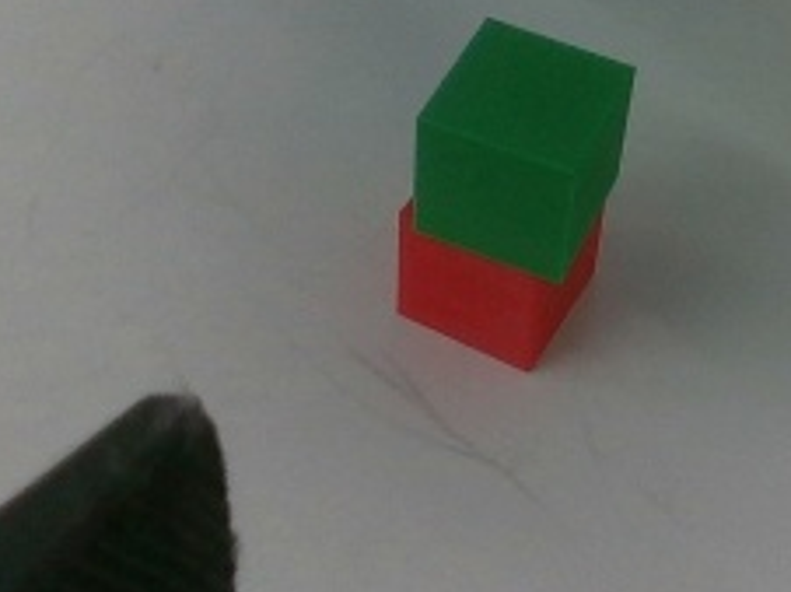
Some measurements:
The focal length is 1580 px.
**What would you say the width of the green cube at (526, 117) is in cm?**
~6.5 cm

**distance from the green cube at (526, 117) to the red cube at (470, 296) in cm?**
~7.4 cm

